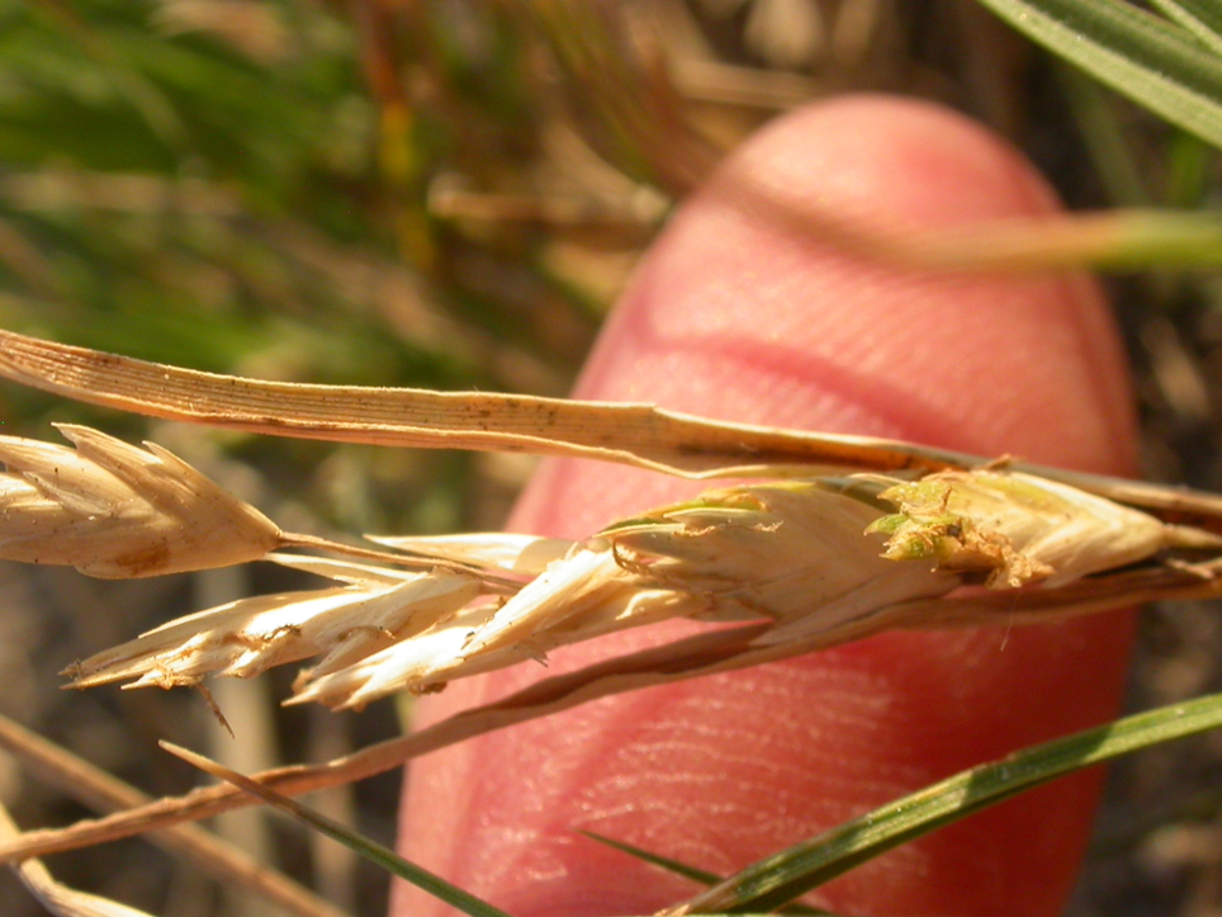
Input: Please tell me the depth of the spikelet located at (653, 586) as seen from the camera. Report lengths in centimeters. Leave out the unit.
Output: 4.6
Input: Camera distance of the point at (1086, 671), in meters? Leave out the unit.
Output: 0.068
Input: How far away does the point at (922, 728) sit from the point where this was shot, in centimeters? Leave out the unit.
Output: 6.7
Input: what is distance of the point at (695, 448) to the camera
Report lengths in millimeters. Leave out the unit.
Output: 50
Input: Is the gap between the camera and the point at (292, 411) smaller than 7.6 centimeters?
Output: Yes
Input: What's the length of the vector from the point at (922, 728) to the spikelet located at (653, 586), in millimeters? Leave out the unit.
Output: 24
